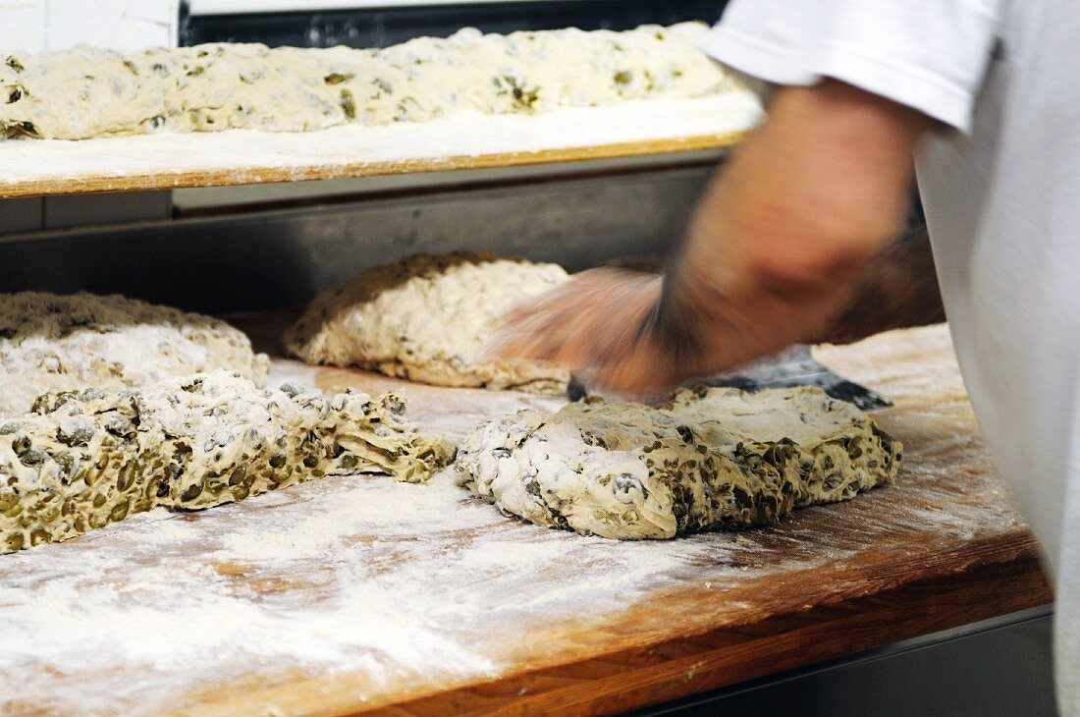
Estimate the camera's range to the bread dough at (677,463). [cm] The z-distance from the camera to the bread dough at (677,463) is 106.1 cm.
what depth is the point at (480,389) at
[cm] Along the camera's viewing axis, the point at (480,389) is 135.1 cm out.
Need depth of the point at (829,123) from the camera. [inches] In this image, the depth of the point at (829,123) is roughly 28.6 in.
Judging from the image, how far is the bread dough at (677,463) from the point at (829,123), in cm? As the crow flies, the bread dough at (677,463) to the point at (829,123) is 38.1 cm.
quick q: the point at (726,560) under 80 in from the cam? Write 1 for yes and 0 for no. 1
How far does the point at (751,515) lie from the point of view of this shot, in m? The point at (751,515) appears at a camera distance of 1.060 m.
